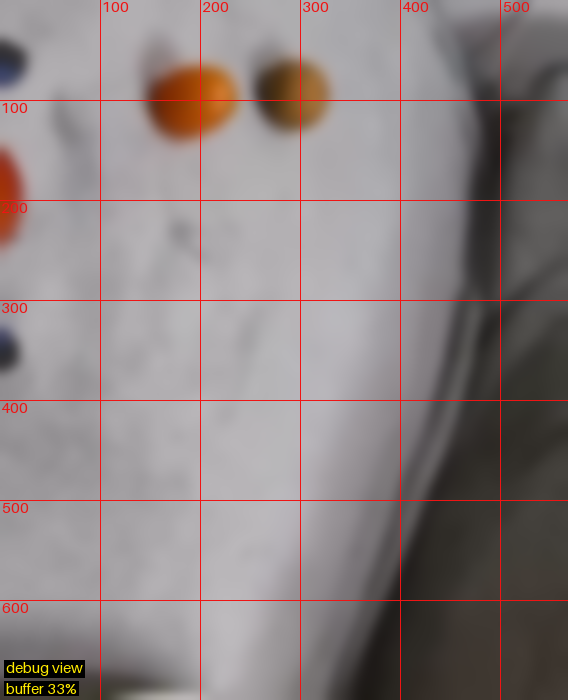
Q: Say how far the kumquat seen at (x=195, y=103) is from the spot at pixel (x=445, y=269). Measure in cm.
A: 20.8
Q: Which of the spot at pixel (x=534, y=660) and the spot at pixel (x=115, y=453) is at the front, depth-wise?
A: spot at pixel (x=115, y=453)
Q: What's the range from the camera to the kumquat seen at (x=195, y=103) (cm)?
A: 18.1
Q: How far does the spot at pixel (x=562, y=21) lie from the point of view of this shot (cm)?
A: 36.3
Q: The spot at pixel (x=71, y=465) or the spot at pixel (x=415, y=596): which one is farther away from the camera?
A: spot at pixel (x=415, y=596)
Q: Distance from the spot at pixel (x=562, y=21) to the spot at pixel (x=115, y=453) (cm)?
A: 39.8
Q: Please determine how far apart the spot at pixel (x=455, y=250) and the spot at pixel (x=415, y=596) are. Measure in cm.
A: 19.6
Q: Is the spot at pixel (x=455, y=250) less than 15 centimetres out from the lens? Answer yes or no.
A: no
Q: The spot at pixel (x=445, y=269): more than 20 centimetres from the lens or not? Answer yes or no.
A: yes
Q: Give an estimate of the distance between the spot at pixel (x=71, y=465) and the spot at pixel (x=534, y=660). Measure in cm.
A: 19.8
